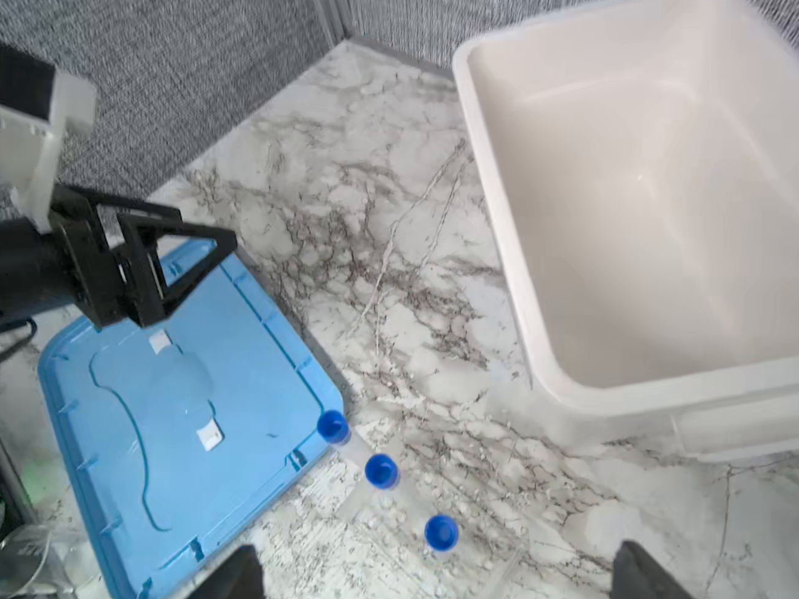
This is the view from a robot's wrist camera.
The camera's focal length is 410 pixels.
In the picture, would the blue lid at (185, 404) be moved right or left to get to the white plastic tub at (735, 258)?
right
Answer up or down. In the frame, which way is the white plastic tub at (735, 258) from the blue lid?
up
